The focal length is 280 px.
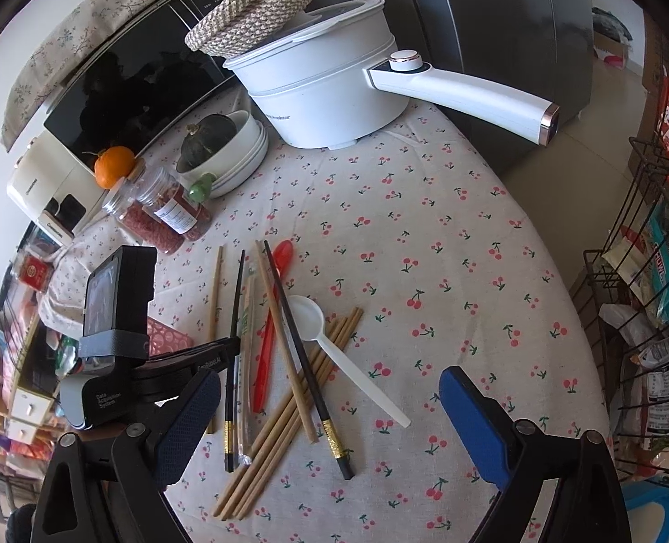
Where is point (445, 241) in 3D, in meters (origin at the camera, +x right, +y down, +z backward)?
(0.102, -0.029, -0.244)

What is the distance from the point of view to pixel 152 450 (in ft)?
0.181

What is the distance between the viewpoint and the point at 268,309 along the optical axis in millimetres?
282

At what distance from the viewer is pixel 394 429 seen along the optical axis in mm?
182

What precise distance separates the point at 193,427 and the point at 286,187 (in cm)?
33.5

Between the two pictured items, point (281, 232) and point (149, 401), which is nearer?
point (149, 401)

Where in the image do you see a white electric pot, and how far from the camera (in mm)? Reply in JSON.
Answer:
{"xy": [329, 94], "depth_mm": 286}

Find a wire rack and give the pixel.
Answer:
(647, 312)

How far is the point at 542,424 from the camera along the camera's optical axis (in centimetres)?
13.6

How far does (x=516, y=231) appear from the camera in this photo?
0.220 metres

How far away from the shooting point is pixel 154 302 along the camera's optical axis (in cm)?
36.6

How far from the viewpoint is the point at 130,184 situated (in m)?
0.310

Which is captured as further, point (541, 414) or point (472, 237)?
point (472, 237)

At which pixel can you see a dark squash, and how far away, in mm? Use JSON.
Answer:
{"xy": [220, 144], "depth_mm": 371}

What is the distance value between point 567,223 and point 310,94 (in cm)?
63.1

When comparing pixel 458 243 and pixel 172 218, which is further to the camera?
pixel 172 218

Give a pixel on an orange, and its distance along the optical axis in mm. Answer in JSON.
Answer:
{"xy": [114, 165], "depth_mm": 337}

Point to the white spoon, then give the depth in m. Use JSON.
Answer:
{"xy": [308, 320], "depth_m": 0.251}

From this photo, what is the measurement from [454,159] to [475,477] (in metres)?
0.314

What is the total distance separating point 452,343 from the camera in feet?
0.650

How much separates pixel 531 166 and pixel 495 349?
0.681 m

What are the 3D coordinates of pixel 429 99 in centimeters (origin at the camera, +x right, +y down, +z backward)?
(9.5, -17.5, -23.2)
